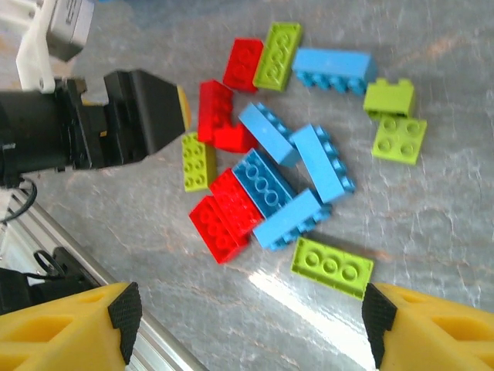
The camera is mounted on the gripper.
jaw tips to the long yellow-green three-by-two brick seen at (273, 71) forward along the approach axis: 0.249 metres.
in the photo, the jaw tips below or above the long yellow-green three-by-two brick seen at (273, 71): Below.
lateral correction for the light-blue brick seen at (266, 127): Right.
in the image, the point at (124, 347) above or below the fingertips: Below.
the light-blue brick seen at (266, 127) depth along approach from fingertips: 0.196 metres.
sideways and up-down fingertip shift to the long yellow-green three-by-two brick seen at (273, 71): Right 0.023 metres / up 0.041 metres.
